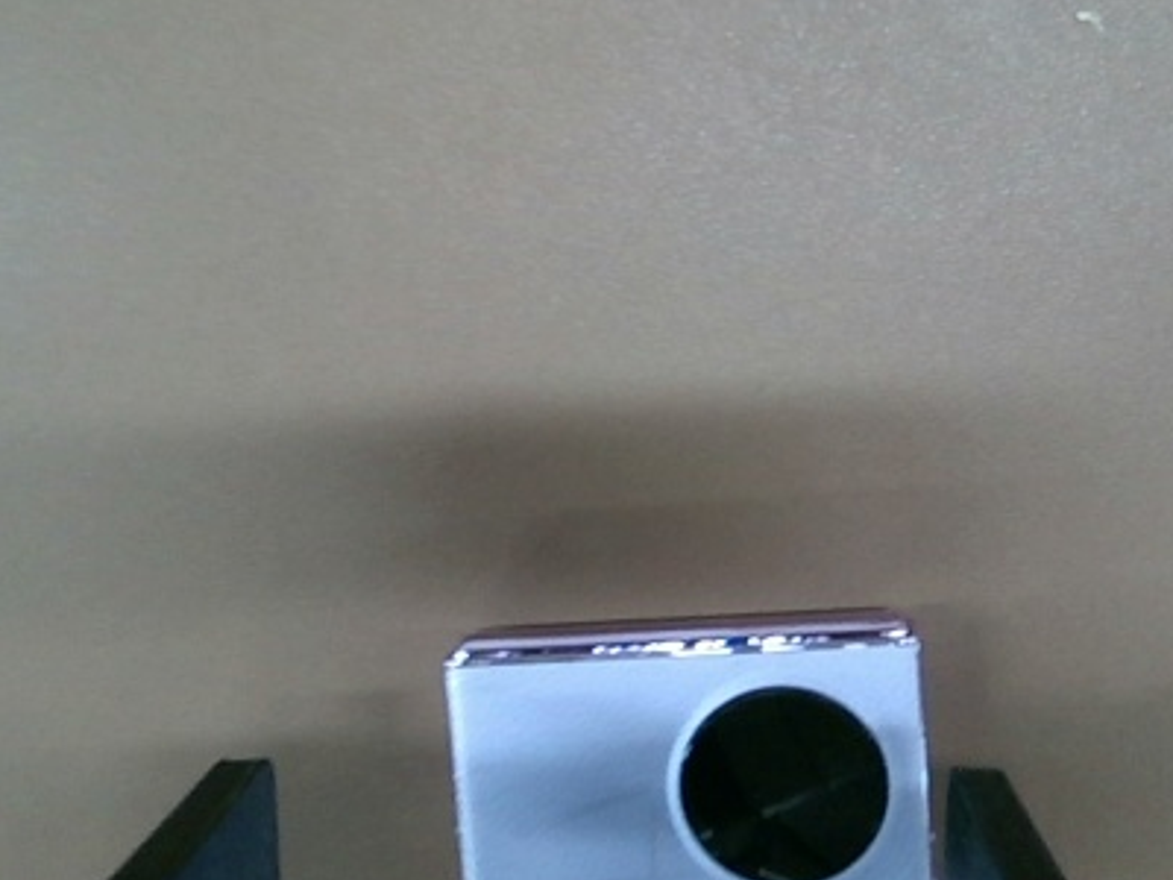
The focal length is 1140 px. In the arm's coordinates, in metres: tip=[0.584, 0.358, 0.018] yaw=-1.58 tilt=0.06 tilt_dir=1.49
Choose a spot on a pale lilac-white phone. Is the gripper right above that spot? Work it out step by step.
Pale lilac-white phone: at (590, 849)
Spot straight below the gripper: (619, 776)
Offset right in the image ≈ -0.004 m
Offset up in the image ≈ -0.011 m
Image right, in the arm's axes = (cos(yaw), sin(yaw)) = (cos(-1.58), sin(-1.58)) = (-0.009, -1.000)
Image up, in the arm's axes = (-sin(yaw), cos(yaw)) = (1.000, -0.009)
Move = offset right × image right + offset up × image up = -0.004 × (-0.009, -1.000) + (-0.011) × (1.000, -0.009) = (-0.011, 0.004) m
Target = tip + move = (0.584, 0.358) + (-0.011, 0.004) = (0.573, 0.362) m
Distance to move = √((-0.011)² + 0.004²) = 0.012 m
Lined up (within 0.02 m)? 0.012 < 0.02, so yes
